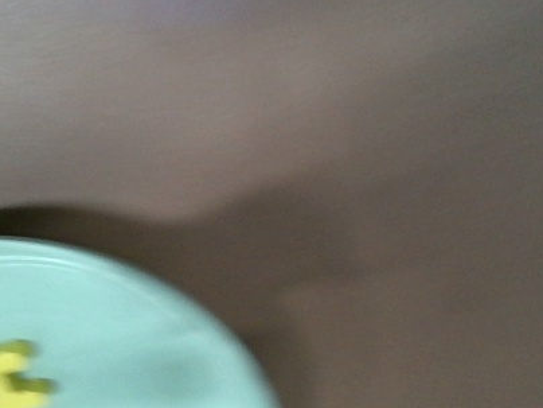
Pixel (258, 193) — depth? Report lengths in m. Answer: 0.190 meters
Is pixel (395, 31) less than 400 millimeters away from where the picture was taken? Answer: Yes
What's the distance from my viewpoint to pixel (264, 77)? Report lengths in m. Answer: 0.176 meters
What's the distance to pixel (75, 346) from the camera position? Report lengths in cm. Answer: 20.3 centimeters
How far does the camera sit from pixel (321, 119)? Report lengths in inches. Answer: 7.2 inches
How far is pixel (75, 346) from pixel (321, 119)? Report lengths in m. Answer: 0.131 meters
